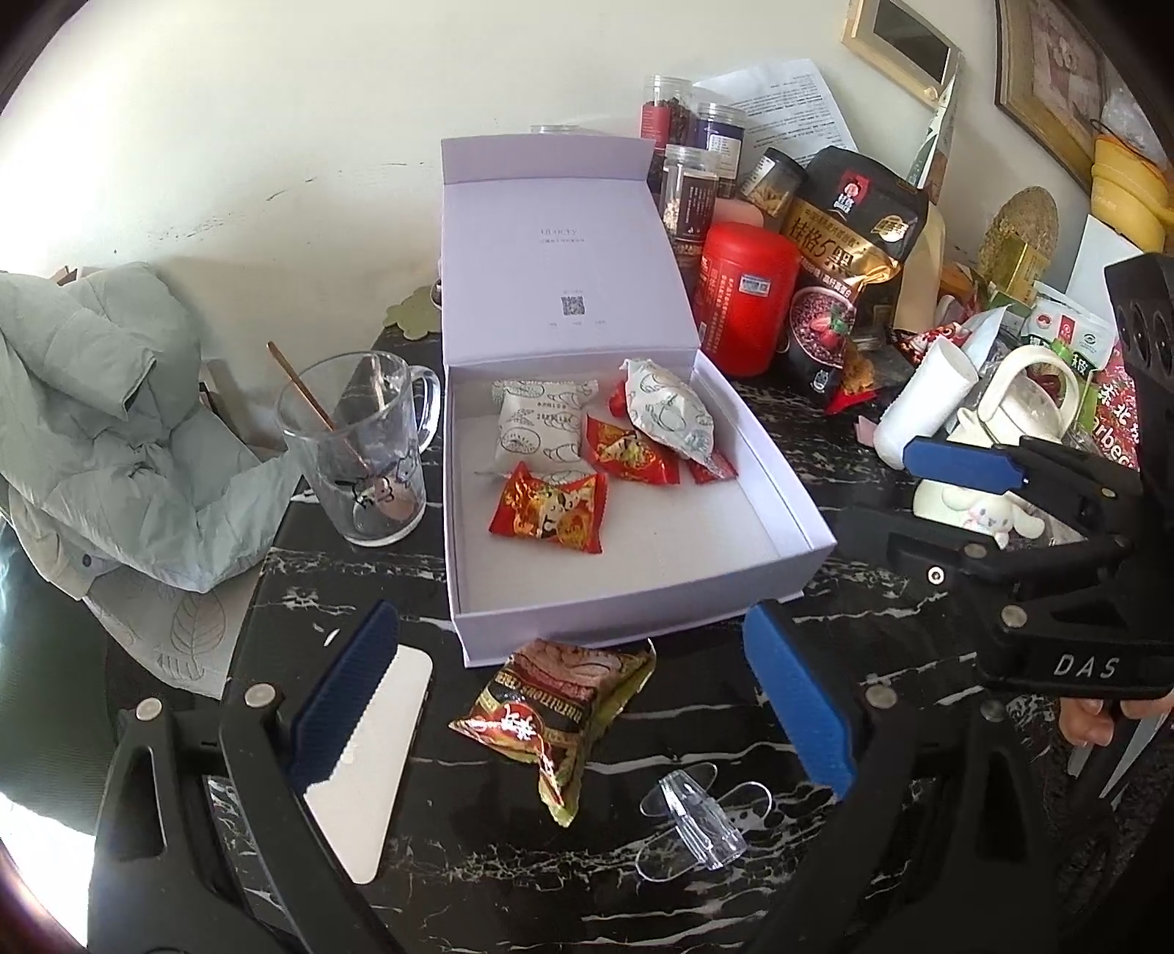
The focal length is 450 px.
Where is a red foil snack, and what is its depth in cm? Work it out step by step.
Pixel: (564, 514)
Opposite edges: (500, 500), (602, 514)
Apparent size = √((602 − 500)² + (514 − 500)²) = 103 px
True size ≈ 6.7 cm
Distance = focal length × true size / apparent size = 450 × 6.7 / 103 = 29.3 cm
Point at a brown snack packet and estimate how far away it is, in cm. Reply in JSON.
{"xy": [552, 700], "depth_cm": 18.2}
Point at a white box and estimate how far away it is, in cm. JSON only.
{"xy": [548, 220], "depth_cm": 39.1}
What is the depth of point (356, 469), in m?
0.23
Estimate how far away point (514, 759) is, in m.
0.18
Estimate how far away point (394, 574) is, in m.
0.27
